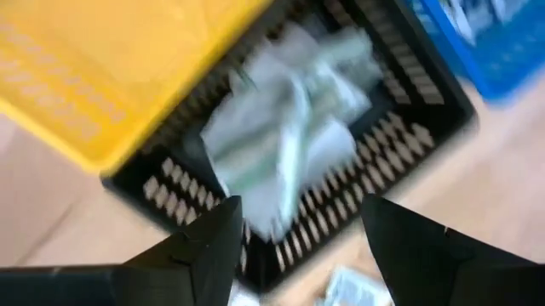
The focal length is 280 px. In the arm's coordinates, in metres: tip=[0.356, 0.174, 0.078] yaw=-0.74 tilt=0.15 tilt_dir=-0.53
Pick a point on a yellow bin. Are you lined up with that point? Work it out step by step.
Yellow bin: pixel (111, 69)
Going straight down, the gripper lands at: (281, 164)
Offset right in the picture ≈ -0.092 m
Offset up in the picture ≈ 0.050 m
Picture right, in the arm's axes = (cos(yaw), sin(yaw)) = (cos(-0.74), sin(-0.74)) = (0.738, -0.674)
Picture up, in the arm's axes = (-sin(yaw), cos(yaw)) = (0.674, 0.738)
Move = offset right × picture right + offset up × picture up = -0.092 × (0.738, -0.674) + 0.050 × (0.674, 0.738) = (-0.034, 0.099) m
Target = tip + move = (0.356, 0.174) + (-0.034, 0.099) = (0.322, 0.273) m
Length of the move = √((-0.034)² + 0.099²) = 0.105 m
Lined up (within 0.02 m)? 0.105 ≥ 0.02, so no
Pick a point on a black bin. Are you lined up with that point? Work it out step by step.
Black bin: pixel (400, 127)
Going straight down, the gripper lands at: (281, 164)
Offset right in the picture ≈ 0.073 m
Offset up in the picture ≈ 0.017 m
Picture right, in the arm's axes = (cos(yaw), sin(yaw)) = (cos(-0.74), sin(-0.74)) = (0.738, -0.674)
Picture up, in the arm's axes = (-sin(yaw), cos(yaw)) = (0.674, 0.738)
Move = offset right × picture right + offset up × picture up = 0.073 × (0.738, -0.674) + 0.017 × (0.674, 0.738) = (0.065, -0.037) m
Target = tip + move = (0.356, 0.174) + (0.065, -0.037) = (0.421, 0.137) m
Length of the move = √(0.065² + (-0.037)²) = 0.075 m
Lined up (within 0.02 m)? 0.075 ≥ 0.02, so no
